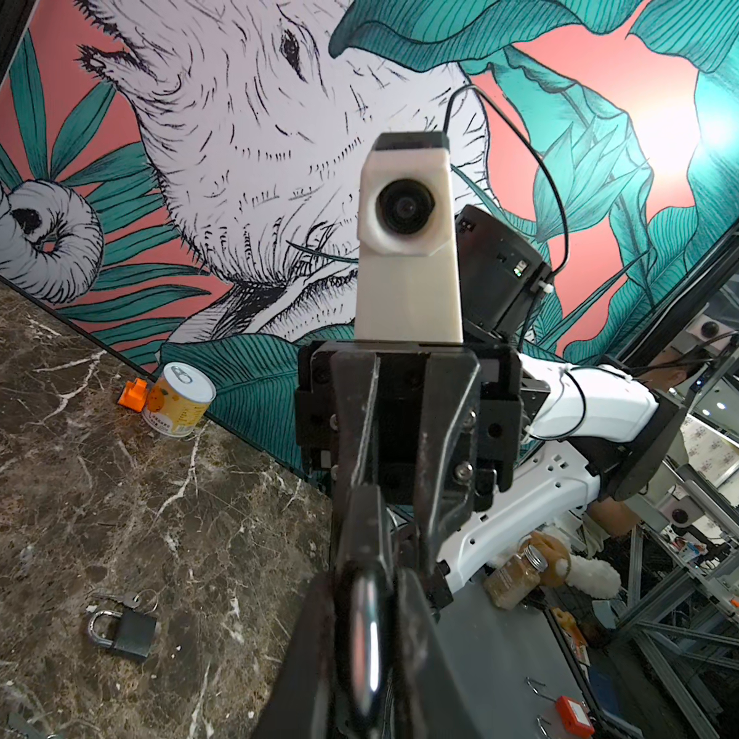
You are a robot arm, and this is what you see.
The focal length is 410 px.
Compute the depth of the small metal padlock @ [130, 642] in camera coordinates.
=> approximately 13.1 in
